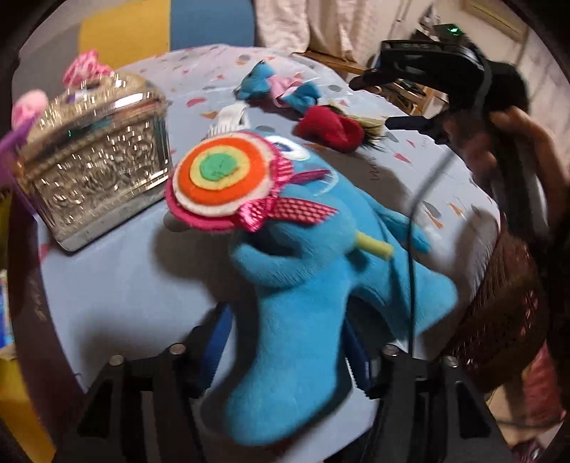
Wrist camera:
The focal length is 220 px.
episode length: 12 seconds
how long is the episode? 12 seconds
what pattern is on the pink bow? it has a small checked or dotted pattern.
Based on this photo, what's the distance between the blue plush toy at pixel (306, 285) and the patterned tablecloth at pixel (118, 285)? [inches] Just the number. 5.4
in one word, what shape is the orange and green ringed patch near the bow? round
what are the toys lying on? a table with a printed cloth
